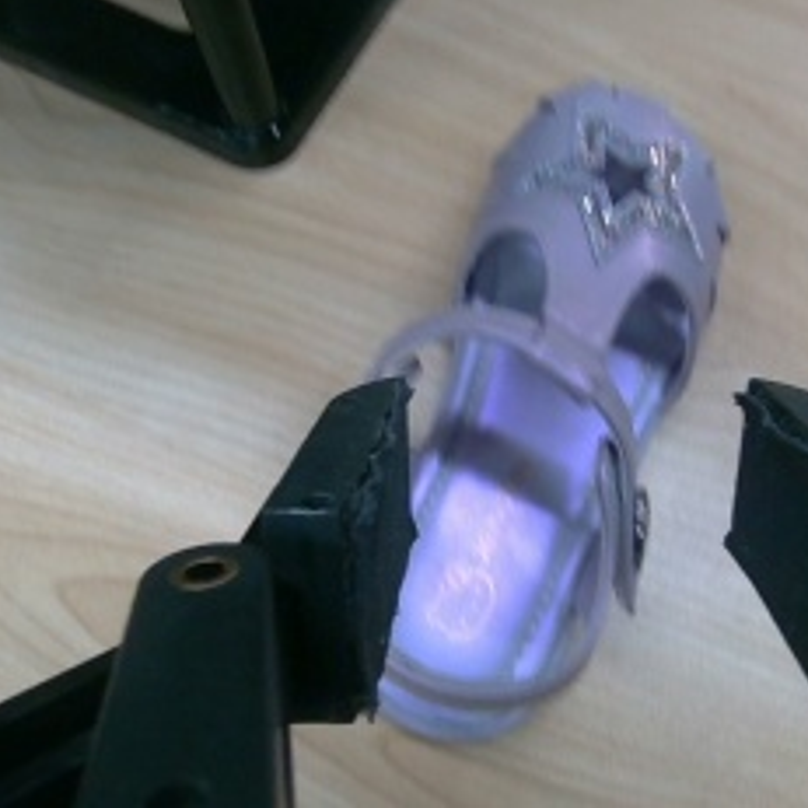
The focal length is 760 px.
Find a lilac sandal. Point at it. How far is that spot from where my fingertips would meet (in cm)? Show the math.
Where the fingertips would meet: at (569, 431), depth ~ 11.2 cm
Lilac sandal: at (568, 330), depth ~ 16.5 cm
Ahead = object depth - fingertip depth = 16.5 - 11.2 = 5.3 cm
Right of the fingertips ~ 0.4 cm
Down from the fingertips ~ -1.9 cm
Distance = sqrt(ahead**2 + right**2 + down**2) = sqrt(5.3**2 + 0.4**2 + (-1.9)**2) = 5.6 cm
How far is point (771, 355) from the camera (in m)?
0.226
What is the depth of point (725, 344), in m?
0.226
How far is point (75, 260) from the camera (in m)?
0.219
